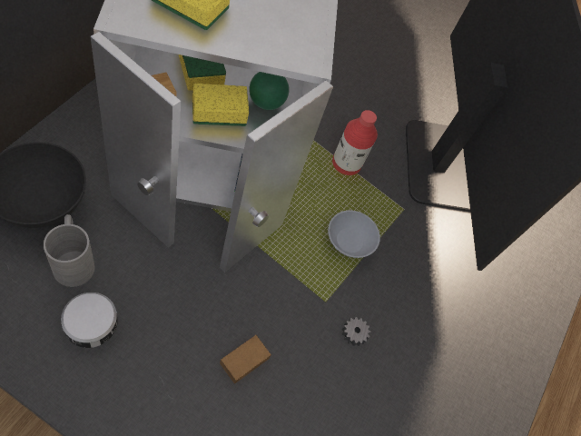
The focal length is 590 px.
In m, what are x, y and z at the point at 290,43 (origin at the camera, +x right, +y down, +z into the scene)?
(0.001, -0.244, 0.821)

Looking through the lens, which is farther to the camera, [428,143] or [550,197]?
[428,143]

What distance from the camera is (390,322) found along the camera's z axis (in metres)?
1.074

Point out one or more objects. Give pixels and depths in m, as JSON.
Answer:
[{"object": "can", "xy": [89, 320], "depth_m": 0.936}, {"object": "bowl", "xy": [353, 233], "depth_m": 1.147}, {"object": "ball", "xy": [269, 90], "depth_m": 0.947}, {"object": "gear", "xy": [360, 331], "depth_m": 1.035}]

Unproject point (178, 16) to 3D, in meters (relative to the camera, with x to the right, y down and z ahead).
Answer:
(-0.154, -0.275, 0.804)

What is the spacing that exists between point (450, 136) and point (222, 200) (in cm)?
47.8

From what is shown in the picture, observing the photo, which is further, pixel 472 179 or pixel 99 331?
pixel 472 179

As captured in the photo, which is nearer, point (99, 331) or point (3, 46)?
point (99, 331)

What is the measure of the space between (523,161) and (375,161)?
366mm

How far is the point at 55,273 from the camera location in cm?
96.2

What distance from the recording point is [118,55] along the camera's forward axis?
75.0 cm

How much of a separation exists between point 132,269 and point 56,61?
516 millimetres

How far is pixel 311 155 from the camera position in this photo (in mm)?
1227

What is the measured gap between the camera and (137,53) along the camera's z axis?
1008 mm

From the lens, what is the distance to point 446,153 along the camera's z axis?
1.203 meters

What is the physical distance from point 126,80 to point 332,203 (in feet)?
1.739

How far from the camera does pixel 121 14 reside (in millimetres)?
786

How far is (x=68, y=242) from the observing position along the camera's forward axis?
989 mm
